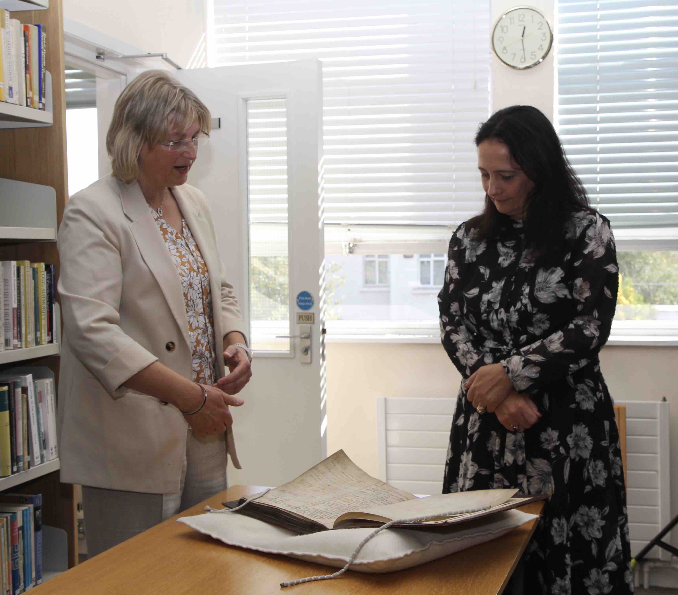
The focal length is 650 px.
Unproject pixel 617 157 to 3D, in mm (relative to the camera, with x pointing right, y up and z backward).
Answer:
(1261, 632, -2928)

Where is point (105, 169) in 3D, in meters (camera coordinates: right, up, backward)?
(-1.01, 0.56, -2.81)

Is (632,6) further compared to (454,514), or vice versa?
(632,6)

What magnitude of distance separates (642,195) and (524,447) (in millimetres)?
1945

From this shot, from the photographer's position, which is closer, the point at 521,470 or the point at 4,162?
the point at 521,470

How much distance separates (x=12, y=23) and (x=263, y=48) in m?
1.76

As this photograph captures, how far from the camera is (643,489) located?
9.02ft

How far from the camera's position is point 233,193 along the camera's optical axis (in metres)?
2.83

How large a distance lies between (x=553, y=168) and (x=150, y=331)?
1.00m

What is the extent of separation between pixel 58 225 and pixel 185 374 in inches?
27.5

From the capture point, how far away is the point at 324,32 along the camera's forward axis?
3141 mm

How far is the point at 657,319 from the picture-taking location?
2.98 m

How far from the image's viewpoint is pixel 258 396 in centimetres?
282

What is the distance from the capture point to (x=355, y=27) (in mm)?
3104

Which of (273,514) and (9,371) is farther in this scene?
(9,371)

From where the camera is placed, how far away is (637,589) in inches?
110

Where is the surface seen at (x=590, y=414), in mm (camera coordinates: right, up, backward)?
(549, -255, -1413)

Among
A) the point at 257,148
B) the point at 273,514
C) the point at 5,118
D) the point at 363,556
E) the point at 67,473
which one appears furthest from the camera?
the point at 257,148

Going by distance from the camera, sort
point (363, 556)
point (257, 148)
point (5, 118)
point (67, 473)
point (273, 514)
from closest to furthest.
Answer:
point (363, 556), point (273, 514), point (67, 473), point (5, 118), point (257, 148)

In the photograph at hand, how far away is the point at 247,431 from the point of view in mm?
2842

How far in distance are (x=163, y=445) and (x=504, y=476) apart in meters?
0.74

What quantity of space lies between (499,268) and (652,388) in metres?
1.70

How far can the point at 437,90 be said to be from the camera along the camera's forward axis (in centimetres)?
303
